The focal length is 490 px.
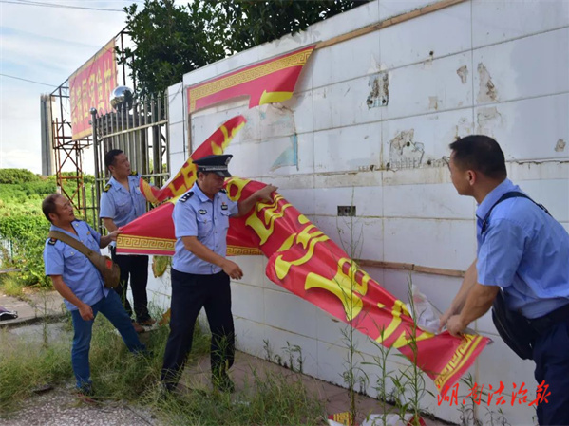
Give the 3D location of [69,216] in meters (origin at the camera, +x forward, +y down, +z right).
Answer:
(3.75, 0.03, -1.64)

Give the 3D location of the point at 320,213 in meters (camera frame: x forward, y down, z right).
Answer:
(3.86, 0.00, 0.28)

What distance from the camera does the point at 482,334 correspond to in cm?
290

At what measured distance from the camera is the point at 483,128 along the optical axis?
2.83m

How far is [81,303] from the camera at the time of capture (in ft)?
11.9

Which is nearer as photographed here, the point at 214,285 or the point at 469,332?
the point at 469,332

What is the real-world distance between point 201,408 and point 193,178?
2.07 meters

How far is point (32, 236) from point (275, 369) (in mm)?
7909

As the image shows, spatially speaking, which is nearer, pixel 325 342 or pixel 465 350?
pixel 465 350

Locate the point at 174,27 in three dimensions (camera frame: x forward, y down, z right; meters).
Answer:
(7.14, -2.69, -1.60)

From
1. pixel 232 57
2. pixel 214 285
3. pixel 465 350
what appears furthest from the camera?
pixel 232 57

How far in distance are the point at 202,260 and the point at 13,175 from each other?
33.8 m

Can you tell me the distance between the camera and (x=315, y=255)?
3252 mm

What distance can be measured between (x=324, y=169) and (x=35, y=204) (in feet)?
78.1

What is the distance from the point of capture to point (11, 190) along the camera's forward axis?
2884 centimetres

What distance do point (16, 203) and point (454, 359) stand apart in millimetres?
26014

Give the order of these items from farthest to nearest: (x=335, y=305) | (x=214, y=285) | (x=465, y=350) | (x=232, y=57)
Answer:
(x=232, y=57)
(x=214, y=285)
(x=335, y=305)
(x=465, y=350)

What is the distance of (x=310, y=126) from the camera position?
3.91m

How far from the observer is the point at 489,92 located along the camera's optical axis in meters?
2.79

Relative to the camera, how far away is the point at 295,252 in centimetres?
338

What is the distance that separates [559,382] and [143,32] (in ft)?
22.4

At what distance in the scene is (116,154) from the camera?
15.7 ft
